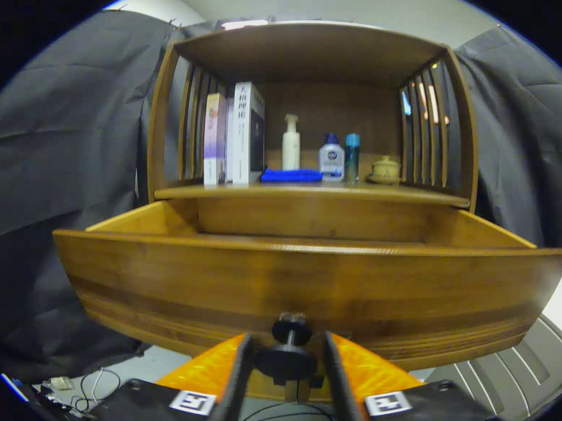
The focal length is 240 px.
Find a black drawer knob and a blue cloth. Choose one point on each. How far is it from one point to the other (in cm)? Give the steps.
Black drawer knob: pixel (287, 356), depth ≈ 11.9 cm
Blue cloth: pixel (290, 175), depth ≈ 50.1 cm
Difference in the image plane ≈ 24.8 cm
Depth difference = 50.1 - 11.9 = 38.2 cm
Straight-line distance = sqrt(difference in the image plane^2 + depth difference^2) = sqrt(24.8^2 + 38.2^2) = 45.5 cm
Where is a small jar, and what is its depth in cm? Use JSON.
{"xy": [385, 169], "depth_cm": 53.6}
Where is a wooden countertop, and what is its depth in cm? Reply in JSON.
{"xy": [419, 196], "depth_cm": 32.2}
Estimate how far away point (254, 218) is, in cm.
44.0
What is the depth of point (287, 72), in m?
0.48
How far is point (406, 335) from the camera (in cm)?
14.8
